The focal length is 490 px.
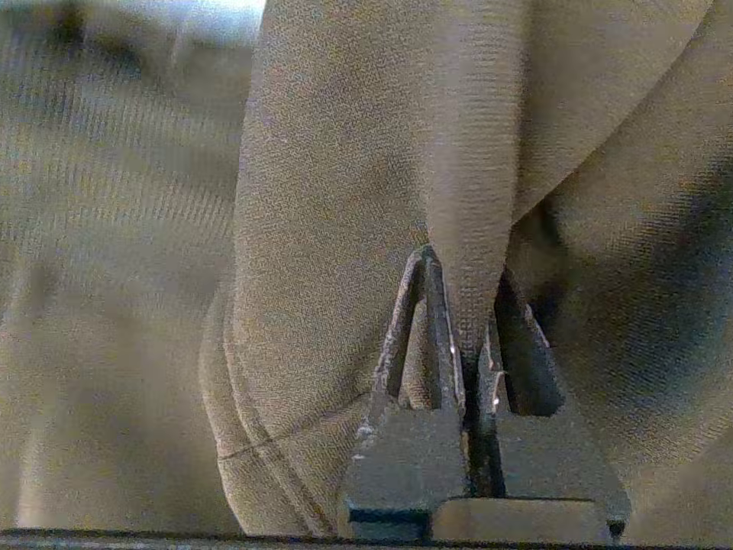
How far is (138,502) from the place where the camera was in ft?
0.583

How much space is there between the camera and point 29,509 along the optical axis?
184 mm

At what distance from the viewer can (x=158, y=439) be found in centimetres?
17.7

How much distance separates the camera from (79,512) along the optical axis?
181 millimetres

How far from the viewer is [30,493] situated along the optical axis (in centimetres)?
18.3
